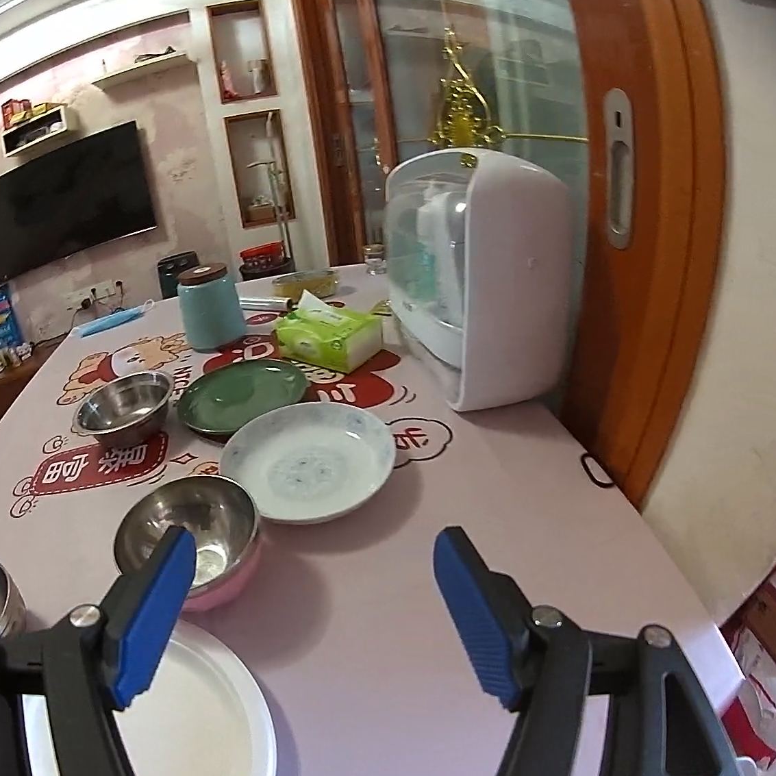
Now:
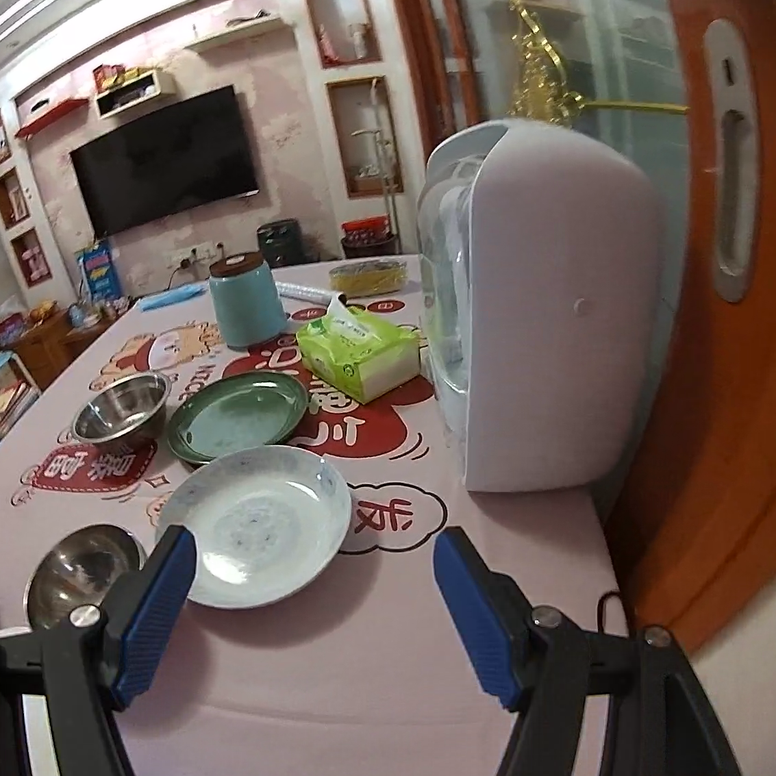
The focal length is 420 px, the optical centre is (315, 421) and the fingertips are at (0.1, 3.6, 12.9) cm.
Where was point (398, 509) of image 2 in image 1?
[413, 434]
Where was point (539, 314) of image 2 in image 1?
[509, 271]
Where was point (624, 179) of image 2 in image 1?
[552, 183]
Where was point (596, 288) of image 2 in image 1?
[539, 251]
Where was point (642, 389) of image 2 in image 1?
[568, 317]
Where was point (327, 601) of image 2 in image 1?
[393, 502]
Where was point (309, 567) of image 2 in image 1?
[369, 483]
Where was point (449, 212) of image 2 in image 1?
[435, 216]
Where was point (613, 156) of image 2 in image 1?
[540, 169]
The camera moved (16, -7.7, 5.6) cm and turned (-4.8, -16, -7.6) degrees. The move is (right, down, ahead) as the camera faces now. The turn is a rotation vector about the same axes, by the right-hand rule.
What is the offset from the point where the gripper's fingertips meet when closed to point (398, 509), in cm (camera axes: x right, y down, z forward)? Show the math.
Same point in image 1: (413, 434)
Lens distortion: small
With the camera's turn undone = (413, 434) rotated by (4.8, 16, 7.6) degrees = (548, 421)
Parallax in x = 548 − 398 = 150 px
Pixels from centre = 548 − 315 = 233 px
Depth = (focal length × move right − pixels from centre × move ahead) / parallax = (420 × 16 − 233 × 5.6) / 150 = (6720 − 1304.8) / 150 = 5415.2 / 150 = 36.1 cm
Right of the camera ≈ 7.3 cm
Down from the camera ≈ 7.8 cm
Offset = (right, down, depth) − fingertips = (7.3, 7.8, 36.1) − (0.1, 3.6, 12.9) = (7.2, 4.2, 23.2) cm
Between the fingers? no
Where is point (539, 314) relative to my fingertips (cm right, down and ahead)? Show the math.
Same point in image 1: (509, 271)
Lens distortion: too large to triangulate
Depth by eye ≈ 22.0 cm
Right of the camera ≈ 13.4 cm
Down from the camera ≈ -6.4 cm
Offset = (right, down, depth) − fingertips = (13.4, -6.4, 22.0) − (0.1, 3.6, 12.9) = (13.3, -10.0, 9.1) cm
Between the fingers? no
